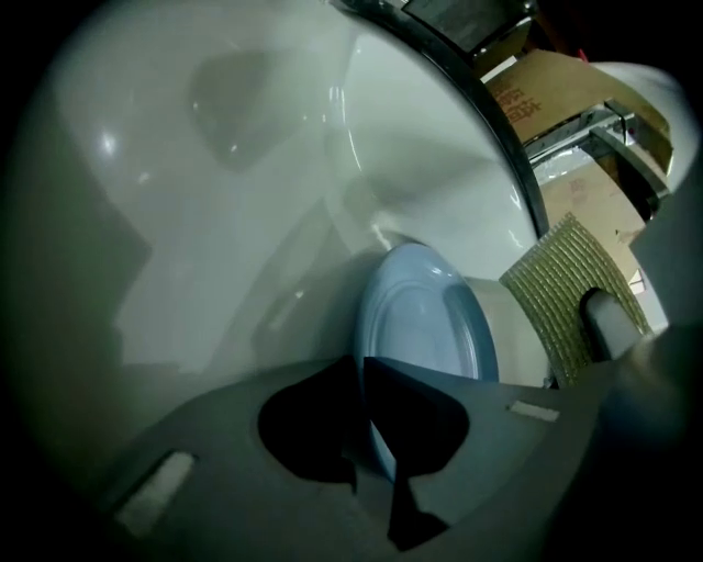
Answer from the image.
distance camera the spot at pixel column 413, row 388
2.4 in, roughly.
distance camera the spot at pixel column 423, row 389
2.3 in, roughly.
In the actual world, the spot at pixel column 423, row 389 is how far from the spot at pixel column 413, row 388?
That's roughly 0.2 in.
